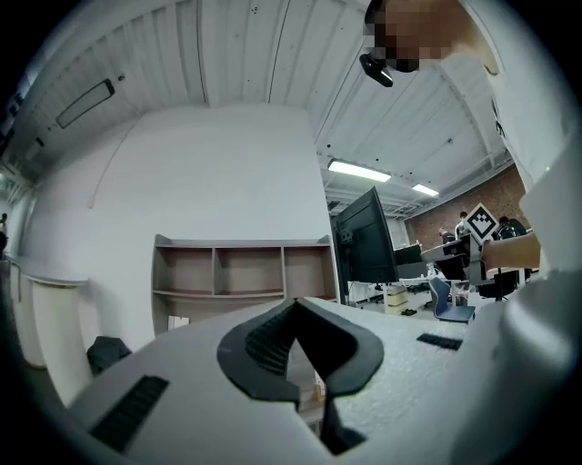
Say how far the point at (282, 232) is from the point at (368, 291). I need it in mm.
About 4047mm

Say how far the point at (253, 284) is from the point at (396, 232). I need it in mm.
About 5362mm

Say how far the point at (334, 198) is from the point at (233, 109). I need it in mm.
About 2709mm

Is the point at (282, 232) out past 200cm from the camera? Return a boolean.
False

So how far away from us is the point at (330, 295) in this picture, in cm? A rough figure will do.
About 67cm

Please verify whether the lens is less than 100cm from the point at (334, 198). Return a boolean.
False

